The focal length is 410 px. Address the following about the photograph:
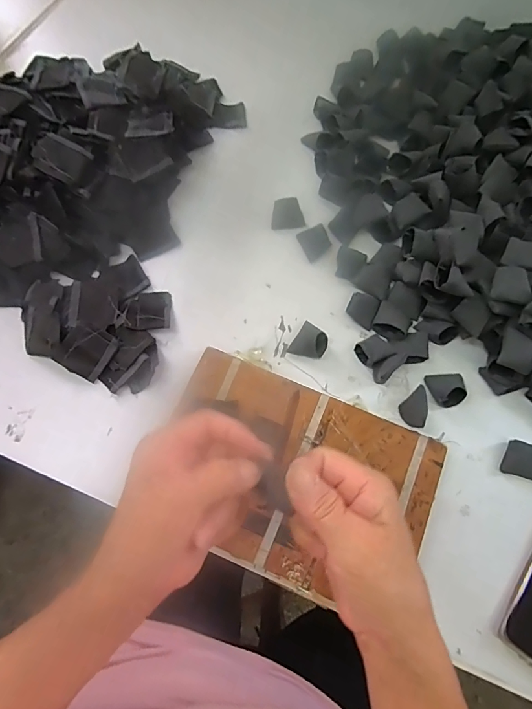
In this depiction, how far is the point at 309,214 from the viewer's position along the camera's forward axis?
1.744 ft

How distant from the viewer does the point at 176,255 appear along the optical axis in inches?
20.07

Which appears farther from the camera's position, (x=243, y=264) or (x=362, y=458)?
(x=243, y=264)

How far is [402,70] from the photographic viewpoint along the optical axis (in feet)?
2.08

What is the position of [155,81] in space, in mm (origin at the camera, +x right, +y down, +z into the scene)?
(-129, -320, 496)

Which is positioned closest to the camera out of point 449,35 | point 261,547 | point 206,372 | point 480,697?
point 261,547

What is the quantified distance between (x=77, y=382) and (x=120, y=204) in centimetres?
21.7

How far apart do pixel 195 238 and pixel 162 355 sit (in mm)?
159

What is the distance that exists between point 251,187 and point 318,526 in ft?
1.52

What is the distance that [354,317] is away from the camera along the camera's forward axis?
483 millimetres

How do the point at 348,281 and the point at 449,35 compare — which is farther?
the point at 449,35

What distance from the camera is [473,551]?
1.309 feet

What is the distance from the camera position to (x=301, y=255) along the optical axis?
515mm

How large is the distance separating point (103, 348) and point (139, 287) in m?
0.09

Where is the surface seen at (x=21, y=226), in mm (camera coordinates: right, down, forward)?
(-274, -143, 473)

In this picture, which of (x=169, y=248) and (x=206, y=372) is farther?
(x=169, y=248)

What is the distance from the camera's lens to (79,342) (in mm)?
437

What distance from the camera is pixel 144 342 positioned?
450 mm

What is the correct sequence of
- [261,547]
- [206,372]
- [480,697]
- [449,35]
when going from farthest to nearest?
[480,697], [449,35], [206,372], [261,547]

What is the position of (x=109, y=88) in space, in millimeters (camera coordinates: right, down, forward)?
(-185, -314, 501)

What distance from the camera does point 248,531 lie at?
39.1 cm

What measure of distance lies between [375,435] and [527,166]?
1.213 ft

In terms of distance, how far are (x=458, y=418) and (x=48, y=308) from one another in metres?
0.46
